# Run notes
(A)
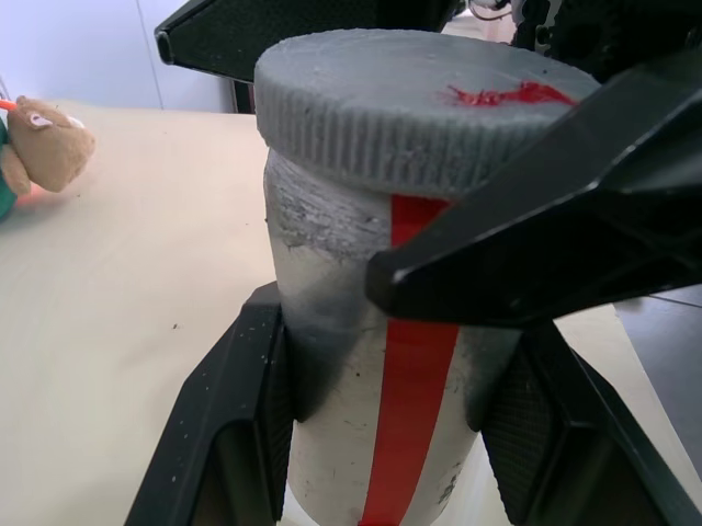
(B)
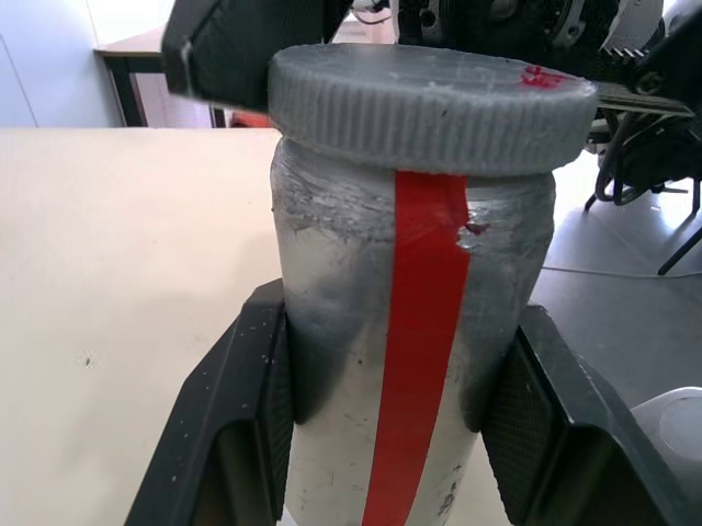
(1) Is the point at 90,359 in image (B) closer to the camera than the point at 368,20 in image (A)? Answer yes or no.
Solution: No.
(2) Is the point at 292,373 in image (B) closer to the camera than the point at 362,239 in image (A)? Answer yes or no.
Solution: No.
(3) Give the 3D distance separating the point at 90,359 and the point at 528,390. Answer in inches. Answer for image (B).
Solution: 10.5in.
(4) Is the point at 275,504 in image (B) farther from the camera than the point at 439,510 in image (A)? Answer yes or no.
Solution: No.
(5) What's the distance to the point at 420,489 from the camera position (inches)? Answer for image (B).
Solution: 3.3in.
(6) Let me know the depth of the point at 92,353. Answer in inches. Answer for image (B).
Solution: 10.3in.
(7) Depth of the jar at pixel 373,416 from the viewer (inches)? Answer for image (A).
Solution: 2.7in.
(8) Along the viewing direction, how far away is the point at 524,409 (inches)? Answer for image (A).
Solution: 2.5in.
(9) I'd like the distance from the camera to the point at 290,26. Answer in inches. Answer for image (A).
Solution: 3.2in.
